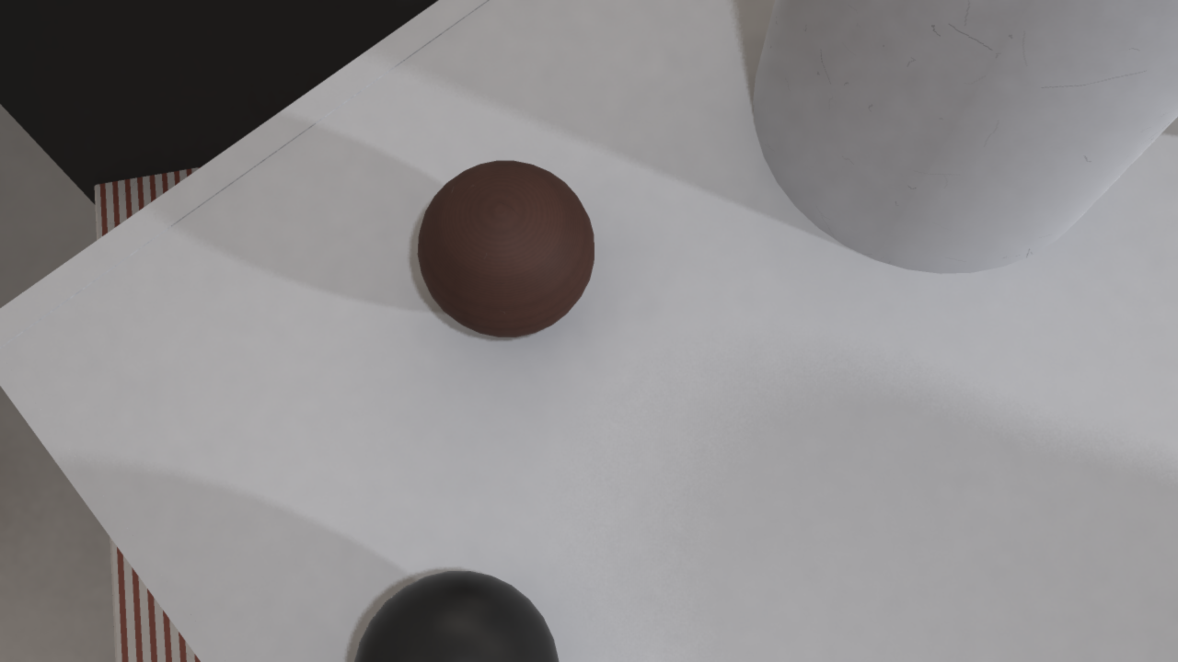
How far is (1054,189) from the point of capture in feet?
0.747

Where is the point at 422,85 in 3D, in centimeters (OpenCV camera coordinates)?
(-4.3, -6.4, 28.5)

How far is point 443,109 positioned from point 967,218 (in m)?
0.132

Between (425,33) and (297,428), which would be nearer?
(297,428)

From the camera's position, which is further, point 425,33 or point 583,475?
point 425,33

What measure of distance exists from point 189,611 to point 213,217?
96 mm

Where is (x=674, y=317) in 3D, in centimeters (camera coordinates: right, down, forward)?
(2.0, -0.3, 26.3)

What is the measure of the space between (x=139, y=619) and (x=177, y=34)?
35.0 centimetres

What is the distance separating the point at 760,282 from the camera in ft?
0.874

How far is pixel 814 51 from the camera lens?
226 millimetres

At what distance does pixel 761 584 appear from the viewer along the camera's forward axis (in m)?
0.242

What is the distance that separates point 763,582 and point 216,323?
142 mm

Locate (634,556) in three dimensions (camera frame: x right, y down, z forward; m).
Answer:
(0.010, 0.050, 0.244)

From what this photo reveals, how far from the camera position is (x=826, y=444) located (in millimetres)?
253

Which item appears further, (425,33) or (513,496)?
(425,33)

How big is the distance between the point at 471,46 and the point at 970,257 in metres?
0.138

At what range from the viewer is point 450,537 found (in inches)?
9.66

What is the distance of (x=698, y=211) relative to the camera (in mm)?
273

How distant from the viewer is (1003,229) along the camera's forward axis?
24.4 cm

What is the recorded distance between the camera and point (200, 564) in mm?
243

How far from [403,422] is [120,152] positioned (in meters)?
0.569
